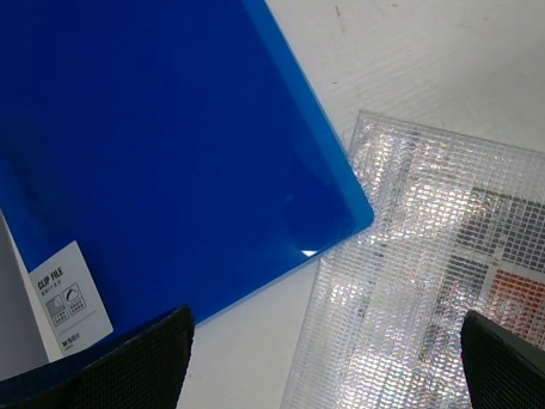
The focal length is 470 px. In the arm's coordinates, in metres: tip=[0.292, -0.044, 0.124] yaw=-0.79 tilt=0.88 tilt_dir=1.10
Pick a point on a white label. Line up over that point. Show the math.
White label: pixel (63, 285)
Where the gripper would land: (408, 283)
Offset right in the image ≈ -0.242 m
Offset up in the image ≈ -0.012 m
Image right, in the arm's axes = (cos(yaw), sin(yaw)) = (cos(-0.79), sin(-0.79)) = (0.704, -0.710)
Image up, in the arm's axes = (-sin(yaw), cos(yaw)) = (0.710, 0.704)
Move = offset right · image right + offset up · image up = -0.242 · (0.704, -0.710) + (-0.012) · (0.710, 0.704) = (-0.179, 0.163) m
Target = tip + move = (0.292, -0.044) + (-0.179, 0.163) = (0.113, 0.119) m
Distance to move = √((-0.179)² + 0.163²) = 0.242 m
Lined up before moving (within 0.02 m)? 0.242 ≥ 0.02, so no
